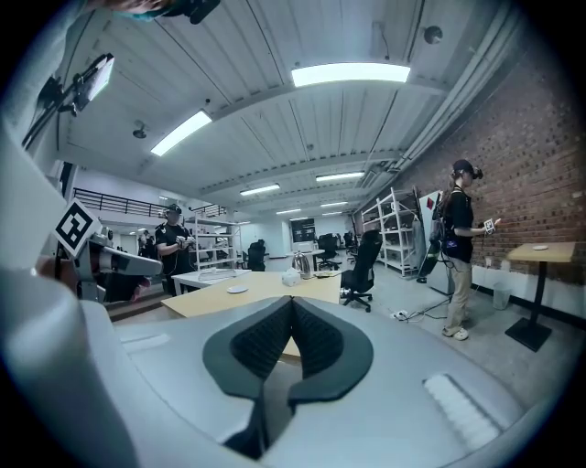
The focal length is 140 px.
So how far away from us is the plate at 238,288 in this picture, in feet?
approximately 3.0 ft
